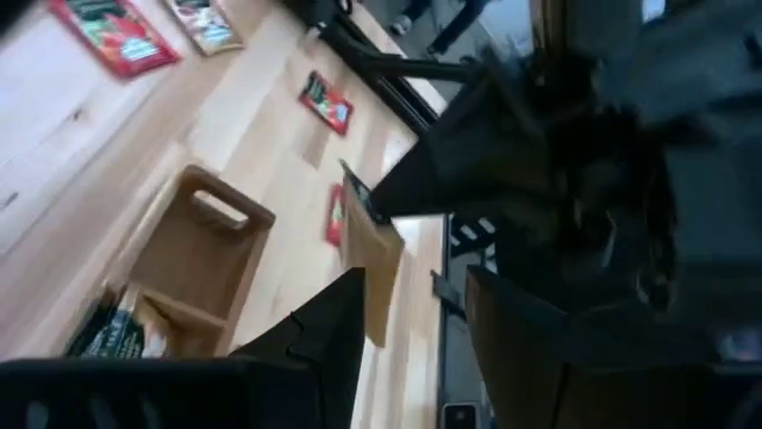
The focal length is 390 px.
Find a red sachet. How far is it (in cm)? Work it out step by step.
Position in the image: (322, 97)
Edges: (306, 84), (348, 121)
Apparent size = √((348 − 306)² + (121 − 84)²) = 56 px
Actual size ≈ 7.0 cm
Depth = focal length × actual size / apparent size = 390 × 7.0 / 56 = 48.8 cm
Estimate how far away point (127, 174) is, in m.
0.277
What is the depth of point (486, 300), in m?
0.088
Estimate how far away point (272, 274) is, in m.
0.338
